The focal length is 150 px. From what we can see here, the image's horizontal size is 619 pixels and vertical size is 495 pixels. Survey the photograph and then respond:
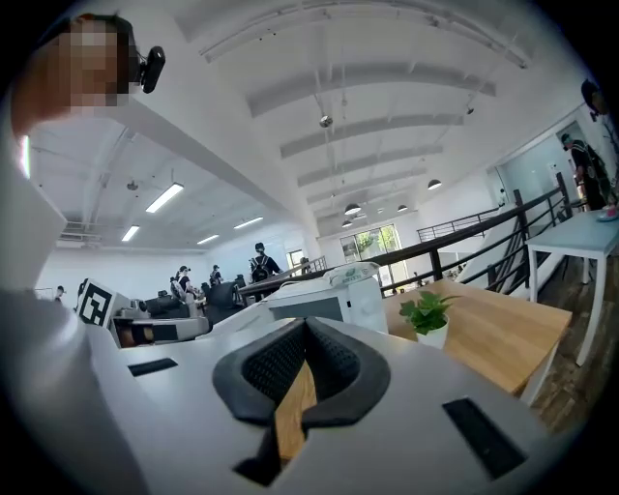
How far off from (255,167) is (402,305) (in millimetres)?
2172

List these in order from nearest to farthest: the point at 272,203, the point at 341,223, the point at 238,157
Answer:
the point at 238,157
the point at 272,203
the point at 341,223

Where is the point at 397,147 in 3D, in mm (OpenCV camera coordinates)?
(2675, -2900, 3500)

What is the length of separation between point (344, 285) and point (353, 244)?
5.718m

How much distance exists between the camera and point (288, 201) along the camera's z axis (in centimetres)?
318.0

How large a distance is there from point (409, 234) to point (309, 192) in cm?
452.8

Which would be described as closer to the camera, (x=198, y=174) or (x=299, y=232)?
(x=198, y=174)

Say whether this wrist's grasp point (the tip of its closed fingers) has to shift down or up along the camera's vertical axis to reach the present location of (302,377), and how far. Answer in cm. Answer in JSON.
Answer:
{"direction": "down", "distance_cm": 39.3}

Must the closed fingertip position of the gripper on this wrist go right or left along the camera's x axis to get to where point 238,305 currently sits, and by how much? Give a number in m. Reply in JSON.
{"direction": "left", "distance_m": 0.395}

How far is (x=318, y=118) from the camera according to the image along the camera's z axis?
236.8 centimetres

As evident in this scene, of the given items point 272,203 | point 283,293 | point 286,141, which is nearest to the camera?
point 283,293

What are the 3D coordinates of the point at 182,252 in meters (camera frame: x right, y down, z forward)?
(-4.841, 0.331, 4.644)

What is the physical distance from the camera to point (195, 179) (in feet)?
9.513

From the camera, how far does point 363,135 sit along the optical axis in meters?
2.951

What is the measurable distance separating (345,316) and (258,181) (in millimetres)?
1929

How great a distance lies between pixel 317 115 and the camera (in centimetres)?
228.6

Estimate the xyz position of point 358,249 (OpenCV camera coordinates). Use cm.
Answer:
(209.0, 23.2, 582.8)

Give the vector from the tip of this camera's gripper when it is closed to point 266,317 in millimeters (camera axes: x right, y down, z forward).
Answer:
(-155, 237, 425)

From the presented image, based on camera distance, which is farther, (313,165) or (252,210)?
(252,210)

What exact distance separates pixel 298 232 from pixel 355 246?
7.894 ft

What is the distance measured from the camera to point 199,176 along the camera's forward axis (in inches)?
113.34

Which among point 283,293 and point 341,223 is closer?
point 283,293

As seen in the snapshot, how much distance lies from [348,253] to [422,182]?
433.8cm

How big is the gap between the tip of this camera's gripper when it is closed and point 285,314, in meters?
0.532

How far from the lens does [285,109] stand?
201.9cm

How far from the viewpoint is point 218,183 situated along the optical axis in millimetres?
3390

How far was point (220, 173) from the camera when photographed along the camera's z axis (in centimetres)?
128.2
